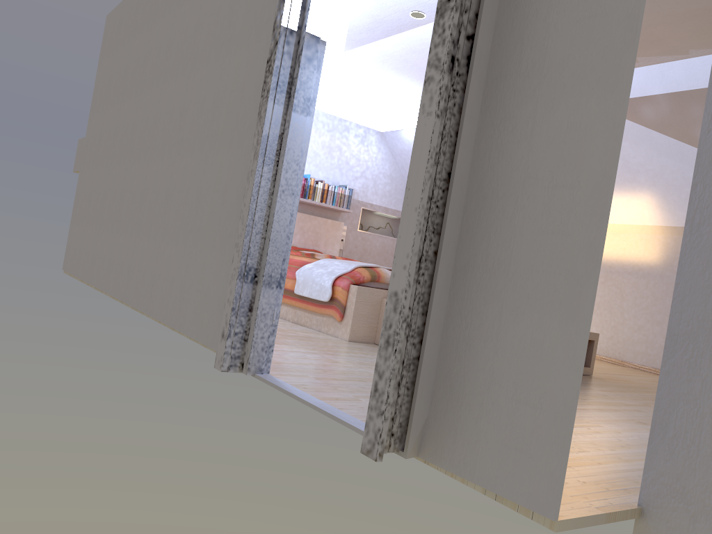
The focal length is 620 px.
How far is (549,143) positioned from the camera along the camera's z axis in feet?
4.76

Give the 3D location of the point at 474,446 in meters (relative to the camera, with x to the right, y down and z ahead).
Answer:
(0.29, 0.44, 1.50)

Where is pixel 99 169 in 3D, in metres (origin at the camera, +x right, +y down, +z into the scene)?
(-2.12, -0.81, 5.09)

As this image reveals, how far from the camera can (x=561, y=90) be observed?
145 centimetres

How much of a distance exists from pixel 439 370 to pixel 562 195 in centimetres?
56

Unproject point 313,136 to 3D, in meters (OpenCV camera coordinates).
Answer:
(-0.49, -1.50, 7.11)

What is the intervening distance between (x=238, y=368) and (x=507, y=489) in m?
1.22

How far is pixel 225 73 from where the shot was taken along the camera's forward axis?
3151 mm

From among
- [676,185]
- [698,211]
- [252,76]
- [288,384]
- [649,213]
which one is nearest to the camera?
[698,211]

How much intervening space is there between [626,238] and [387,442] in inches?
195

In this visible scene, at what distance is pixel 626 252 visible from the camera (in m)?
5.81

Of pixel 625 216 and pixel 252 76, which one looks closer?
pixel 252 76

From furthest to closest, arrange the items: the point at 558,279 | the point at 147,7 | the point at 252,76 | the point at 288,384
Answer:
the point at 147,7
the point at 252,76
the point at 288,384
the point at 558,279

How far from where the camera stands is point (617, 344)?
5.75 metres

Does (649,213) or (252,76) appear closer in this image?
(252,76)

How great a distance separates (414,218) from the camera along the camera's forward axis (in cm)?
154

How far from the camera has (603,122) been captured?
1.34m

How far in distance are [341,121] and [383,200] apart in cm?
113

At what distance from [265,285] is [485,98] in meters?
1.10

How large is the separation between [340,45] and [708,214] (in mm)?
1737

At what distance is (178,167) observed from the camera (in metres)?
3.53

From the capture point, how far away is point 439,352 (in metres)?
1.64

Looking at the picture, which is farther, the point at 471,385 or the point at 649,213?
the point at 649,213
